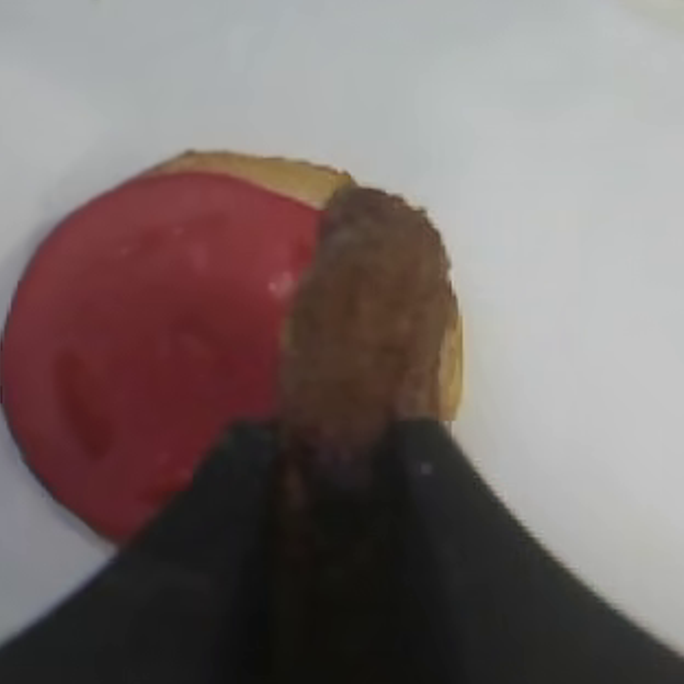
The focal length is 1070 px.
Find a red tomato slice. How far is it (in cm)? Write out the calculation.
Location: (150, 351)
Edges: (83, 520), (213, 152)
Apparent size = sqrt((213 - 83)^2 + (520 - 152)^2) = 390 px
Physical size ≈ 8.3 cm
Distance = focal length * physical size / apparent size = 1070 * 8.3 / 390 = 22.8 cm
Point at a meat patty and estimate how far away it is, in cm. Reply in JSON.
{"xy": [365, 303], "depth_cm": 12.1}
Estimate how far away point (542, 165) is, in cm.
26.4
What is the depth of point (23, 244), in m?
0.251
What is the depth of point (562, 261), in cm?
26.1
